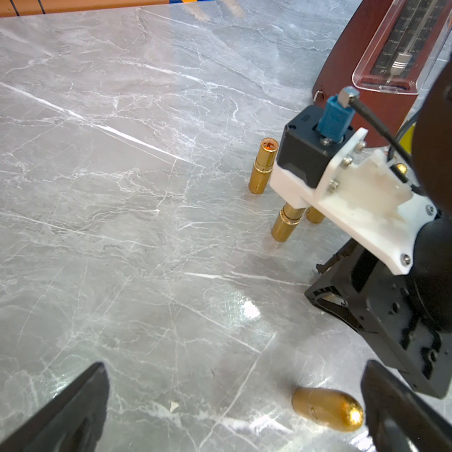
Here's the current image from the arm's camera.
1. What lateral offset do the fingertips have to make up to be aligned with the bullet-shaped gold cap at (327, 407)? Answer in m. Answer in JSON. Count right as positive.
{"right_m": 0.051}
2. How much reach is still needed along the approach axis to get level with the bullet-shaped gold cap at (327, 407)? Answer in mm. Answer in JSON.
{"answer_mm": 25}
